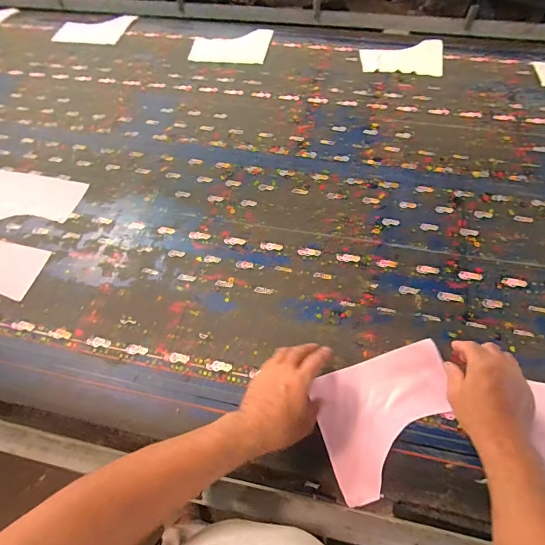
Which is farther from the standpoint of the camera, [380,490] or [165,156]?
[165,156]

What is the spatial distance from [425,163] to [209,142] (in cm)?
52.2

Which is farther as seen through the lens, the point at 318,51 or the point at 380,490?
the point at 318,51

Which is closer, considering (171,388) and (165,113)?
(171,388)

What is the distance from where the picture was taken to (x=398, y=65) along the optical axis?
1.025 meters

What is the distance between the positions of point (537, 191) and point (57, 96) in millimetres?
1299

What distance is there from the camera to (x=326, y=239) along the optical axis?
0.717 m

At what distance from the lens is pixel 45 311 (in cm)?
68.4

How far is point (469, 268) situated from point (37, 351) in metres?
0.815

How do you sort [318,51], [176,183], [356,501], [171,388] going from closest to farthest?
[356,501], [171,388], [176,183], [318,51]

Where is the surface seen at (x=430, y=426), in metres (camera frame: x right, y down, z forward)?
(0.241, 0.235, 0.540)

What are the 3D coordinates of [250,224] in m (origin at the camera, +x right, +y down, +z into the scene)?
(-0.047, -0.103, 0.751)

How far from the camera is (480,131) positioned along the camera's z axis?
0.864 meters

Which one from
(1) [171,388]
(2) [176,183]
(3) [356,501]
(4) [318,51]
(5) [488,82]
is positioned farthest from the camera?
(4) [318,51]

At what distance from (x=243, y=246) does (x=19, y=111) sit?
828 millimetres

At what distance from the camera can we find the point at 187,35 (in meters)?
1.199

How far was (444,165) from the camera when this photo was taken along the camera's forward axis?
808 mm

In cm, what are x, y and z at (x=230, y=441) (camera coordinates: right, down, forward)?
(-4.8, 19.6, 41.1)

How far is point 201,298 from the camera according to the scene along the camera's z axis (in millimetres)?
667

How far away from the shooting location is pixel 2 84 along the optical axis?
1.085 meters

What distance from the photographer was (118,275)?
0.711 meters

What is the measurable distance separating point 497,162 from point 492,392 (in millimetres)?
606

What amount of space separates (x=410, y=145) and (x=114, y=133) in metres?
0.753
